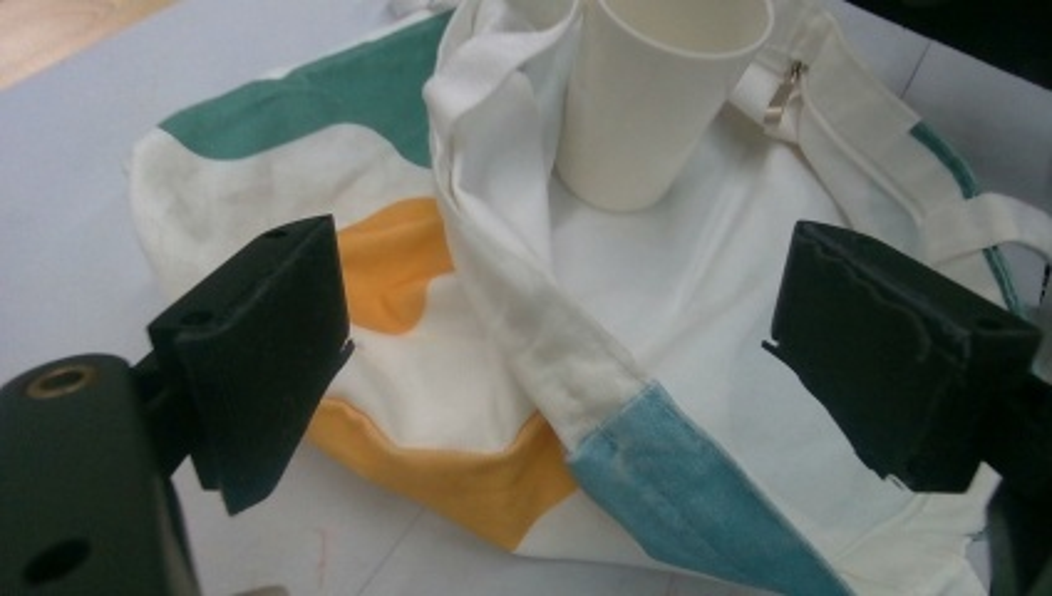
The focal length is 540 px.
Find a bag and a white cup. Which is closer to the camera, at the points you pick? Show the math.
Bag: pixel (564, 401), depth ≈ 16.0 cm
White cup: pixel (666, 53), depth ≈ 18.8 cm
Comparison: 16.0 < 18.8
Closer to the camera: bag
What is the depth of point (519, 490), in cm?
18.2
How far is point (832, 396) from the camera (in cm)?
8.6
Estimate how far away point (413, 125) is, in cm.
27.9
